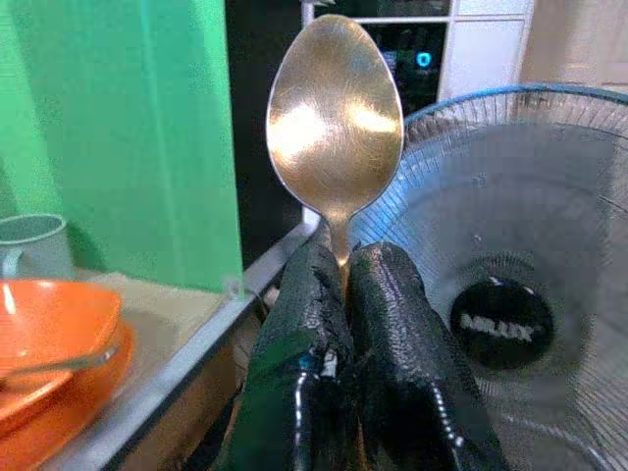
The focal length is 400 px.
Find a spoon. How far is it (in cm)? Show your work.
Position in the image: (337, 118)
Opposite edges: (267, 112), (394, 171)
Apparent span = √((394 − 267)² + (171 − 112)²) = 140 px
True span ≈ 4.2 cm
Depth = focal length × true span ÷ apparent span = 400 × 4.2 ÷ 140 = 12.0 cm
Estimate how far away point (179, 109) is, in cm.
35.5
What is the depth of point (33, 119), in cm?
42.0
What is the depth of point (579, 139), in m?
0.282
